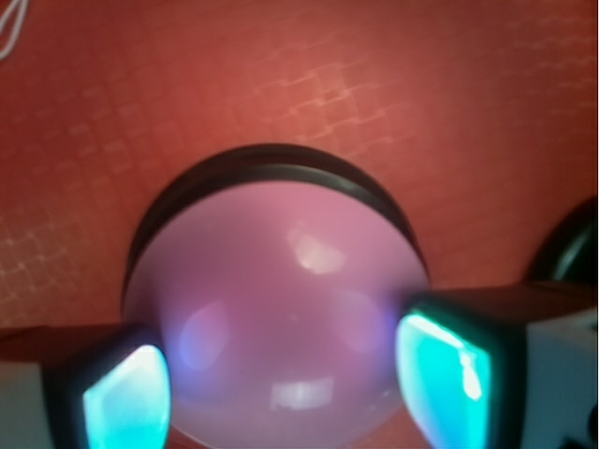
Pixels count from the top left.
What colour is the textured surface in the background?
The textured surface is red.
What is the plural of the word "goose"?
The plural of "goose" is "geese".
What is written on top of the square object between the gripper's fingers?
The object between the fingers is round, not square, and no writing can be seen on it.
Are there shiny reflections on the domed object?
Yes, there are.
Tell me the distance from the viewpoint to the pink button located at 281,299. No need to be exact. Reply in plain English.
6 cm.
